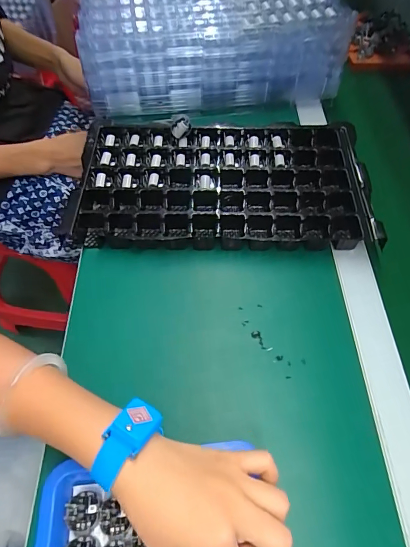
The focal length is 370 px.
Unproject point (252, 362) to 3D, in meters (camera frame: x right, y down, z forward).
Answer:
(0.048, 0.090, 0.377)

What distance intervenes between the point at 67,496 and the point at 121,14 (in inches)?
22.53

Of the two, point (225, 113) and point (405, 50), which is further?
point (405, 50)

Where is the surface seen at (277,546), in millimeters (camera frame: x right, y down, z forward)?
(47, 176, 243)

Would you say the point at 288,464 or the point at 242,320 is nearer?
the point at 288,464

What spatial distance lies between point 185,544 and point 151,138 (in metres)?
0.450

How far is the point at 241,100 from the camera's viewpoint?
56.9cm

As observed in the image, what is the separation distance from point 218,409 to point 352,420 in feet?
0.402

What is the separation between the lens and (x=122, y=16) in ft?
1.674

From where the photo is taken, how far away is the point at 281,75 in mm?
546

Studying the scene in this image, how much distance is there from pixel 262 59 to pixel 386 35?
0.341 meters

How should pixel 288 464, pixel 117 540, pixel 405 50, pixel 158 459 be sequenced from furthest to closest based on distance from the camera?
pixel 405 50
pixel 288 464
pixel 117 540
pixel 158 459

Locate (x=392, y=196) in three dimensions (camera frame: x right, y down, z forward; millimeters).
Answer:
(307, -126, 602)

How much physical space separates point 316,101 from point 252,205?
24.0 centimetres

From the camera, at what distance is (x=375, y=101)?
2.212 feet

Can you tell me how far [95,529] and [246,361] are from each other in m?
0.187

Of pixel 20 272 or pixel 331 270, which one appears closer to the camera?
pixel 331 270

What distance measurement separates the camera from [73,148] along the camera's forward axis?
61.4 cm

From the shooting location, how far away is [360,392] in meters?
0.347

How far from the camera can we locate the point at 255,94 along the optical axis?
0.561 m

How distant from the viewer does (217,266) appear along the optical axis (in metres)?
0.438

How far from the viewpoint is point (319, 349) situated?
372 mm

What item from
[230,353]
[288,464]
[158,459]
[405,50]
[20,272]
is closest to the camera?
[158,459]
